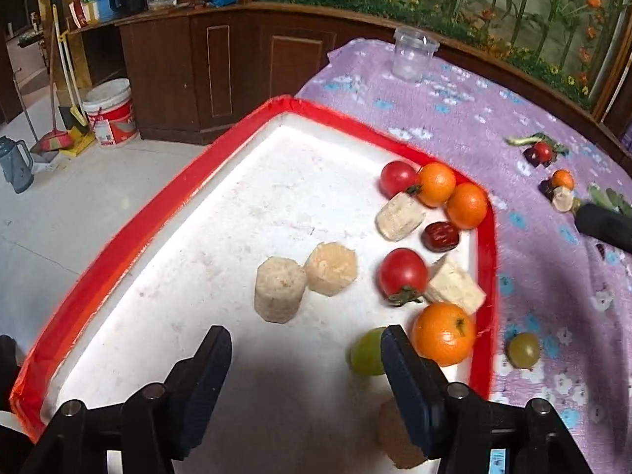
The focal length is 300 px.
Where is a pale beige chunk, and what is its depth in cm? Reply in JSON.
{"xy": [280, 282], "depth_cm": 14.1}
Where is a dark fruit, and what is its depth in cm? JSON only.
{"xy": [439, 237], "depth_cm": 19.3}
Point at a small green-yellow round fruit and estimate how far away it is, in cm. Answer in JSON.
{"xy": [365, 355], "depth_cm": 13.8}
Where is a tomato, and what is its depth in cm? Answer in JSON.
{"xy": [403, 270], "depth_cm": 15.7}
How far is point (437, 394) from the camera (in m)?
0.072
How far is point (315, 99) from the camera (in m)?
0.330
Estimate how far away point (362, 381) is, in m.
0.143
